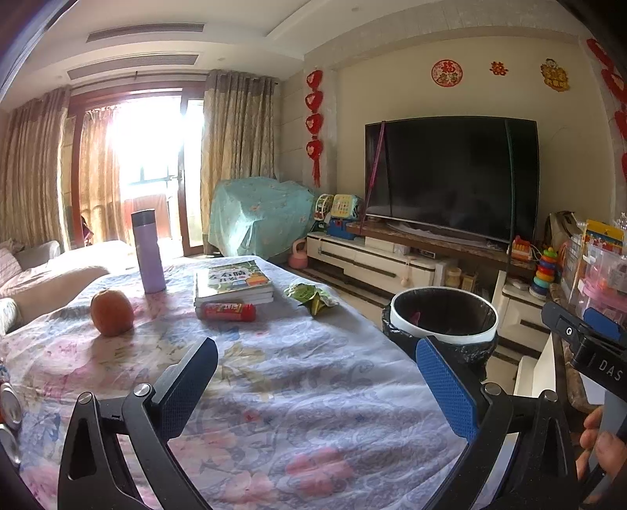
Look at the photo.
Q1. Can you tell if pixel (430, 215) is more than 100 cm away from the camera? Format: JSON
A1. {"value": true}

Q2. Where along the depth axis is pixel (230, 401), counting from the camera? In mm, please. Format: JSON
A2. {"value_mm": 243}

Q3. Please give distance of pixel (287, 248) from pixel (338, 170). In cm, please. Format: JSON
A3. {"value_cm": 83.8}

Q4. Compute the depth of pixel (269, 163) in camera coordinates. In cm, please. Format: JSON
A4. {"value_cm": 273.6}

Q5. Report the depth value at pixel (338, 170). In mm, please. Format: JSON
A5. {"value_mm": 2089}

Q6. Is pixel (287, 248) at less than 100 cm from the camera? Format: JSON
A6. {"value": false}

